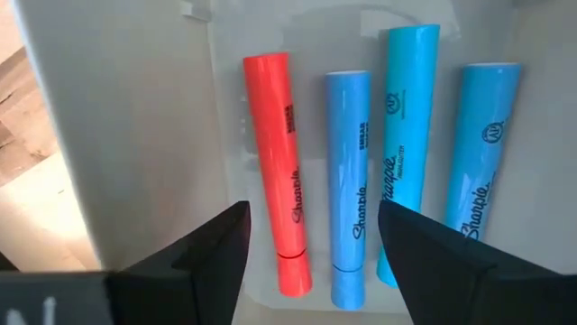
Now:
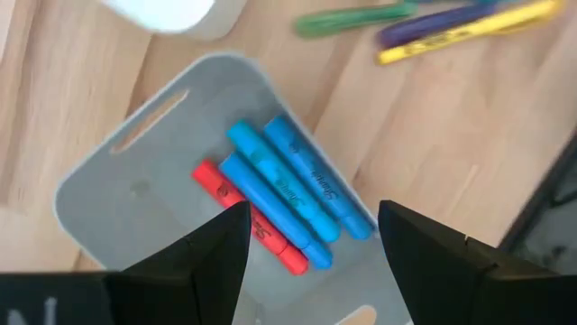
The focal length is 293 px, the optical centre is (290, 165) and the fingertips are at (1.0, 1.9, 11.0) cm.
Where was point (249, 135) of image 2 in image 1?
[430, 61]
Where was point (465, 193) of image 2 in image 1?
out of view
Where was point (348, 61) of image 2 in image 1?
out of view
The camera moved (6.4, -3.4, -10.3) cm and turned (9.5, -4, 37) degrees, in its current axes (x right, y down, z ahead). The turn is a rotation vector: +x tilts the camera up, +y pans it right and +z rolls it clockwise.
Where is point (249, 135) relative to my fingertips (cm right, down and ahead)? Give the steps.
Match in image 1: (430, 61)
Lens distortion: small
With the camera's turn undone = (430, 61) rotated by (-9.5, 4, -37) degrees = (371, 42)
Parallax in x = 371 - 249 = 122 px
Pixels from centre = 371 - 290 = 81 px
Depth = (focal length * move right - pixels from centre * move ahead) / parallax = (293 * 6.4 - 81 * (-10.3)) / 122 = (1875.2 - (-834.3)) / 122 = 2709.5 / 122 = 22.2 cm
Right of the camera = (x - centre x) * depth / focal length = (249 - 290) * 22.2 / 293 = -3.1 cm
Down from the camera = (y - centre y) * depth / focal length = (135 - 165) * 22.2 / 293 = -2.3 cm
Offset = (right, down, depth) - fingertips = (-3.1, -2.3, 22.2) - (1.0, 1.9, 11.0) = (-4.1, -4.2, 11.2) cm
If I closed now, would that point be between the fingertips? no
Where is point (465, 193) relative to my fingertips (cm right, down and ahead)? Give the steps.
Match in image 1: out of view, so can't triangulate
Estimated depth ~ 25.0 cm
Right of the camera ~ 15.1 cm
Down from the camera ~ 2.4 cm
Offset = (right, down, depth) - fingertips = (15.1, 2.4, 25.0) - (1.0, 1.9, 11.0) = (14.1, 0.5, 14.0) cm
If I closed now, would that point be between the fingertips? no
